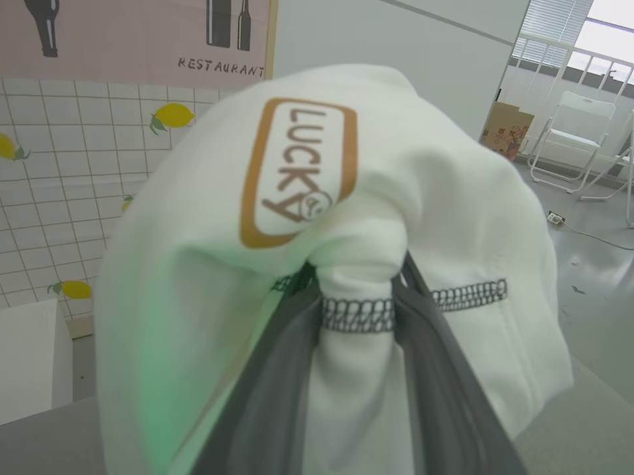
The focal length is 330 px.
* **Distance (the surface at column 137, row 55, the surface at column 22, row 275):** 0.49 m.
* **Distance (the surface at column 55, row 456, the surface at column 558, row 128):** 3.57 m.
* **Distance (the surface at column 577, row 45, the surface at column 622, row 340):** 2.69 m.
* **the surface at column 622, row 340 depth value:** 1.33 m.
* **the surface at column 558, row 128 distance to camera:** 2.69 m.
